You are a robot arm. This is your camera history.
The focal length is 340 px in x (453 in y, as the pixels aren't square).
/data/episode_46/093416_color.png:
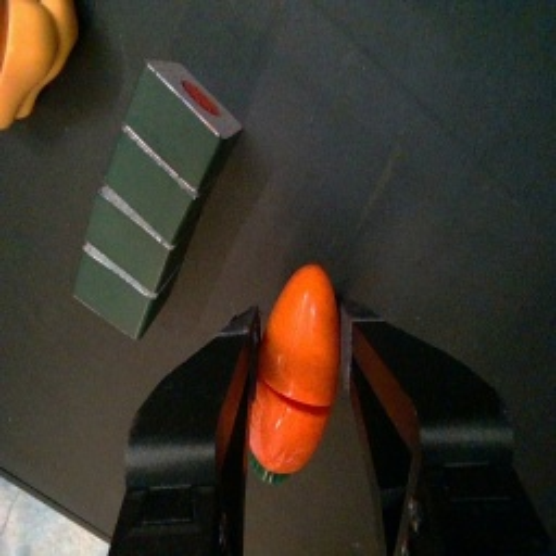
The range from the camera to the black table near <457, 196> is 141 millimeters.
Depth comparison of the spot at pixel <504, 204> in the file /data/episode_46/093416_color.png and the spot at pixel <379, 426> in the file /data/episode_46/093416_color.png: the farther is the spot at pixel <504, 204> in the file /data/episode_46/093416_color.png.
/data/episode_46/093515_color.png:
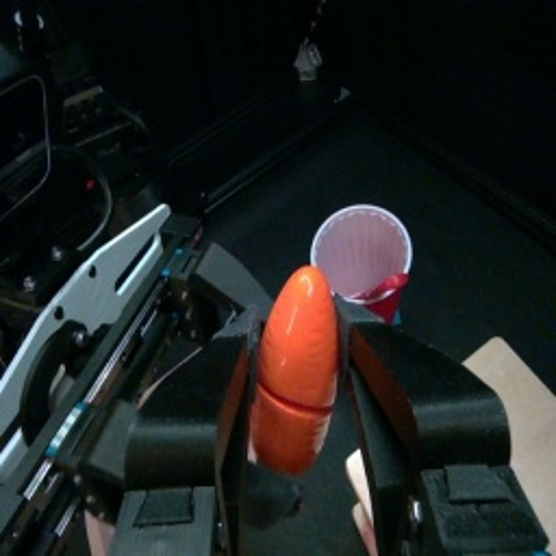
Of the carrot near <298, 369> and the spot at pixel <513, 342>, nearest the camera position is the carrot near <298, 369>.
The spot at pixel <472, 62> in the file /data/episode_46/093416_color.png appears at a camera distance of 127 millimeters.
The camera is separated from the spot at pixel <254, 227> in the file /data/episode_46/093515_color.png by 566 millimeters.
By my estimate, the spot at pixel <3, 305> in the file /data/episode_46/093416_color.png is 191 millimeters from the camera.
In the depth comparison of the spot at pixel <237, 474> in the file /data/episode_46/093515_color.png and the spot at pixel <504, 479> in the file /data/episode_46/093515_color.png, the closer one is the spot at pixel <504, 479> in the file /data/episode_46/093515_color.png.
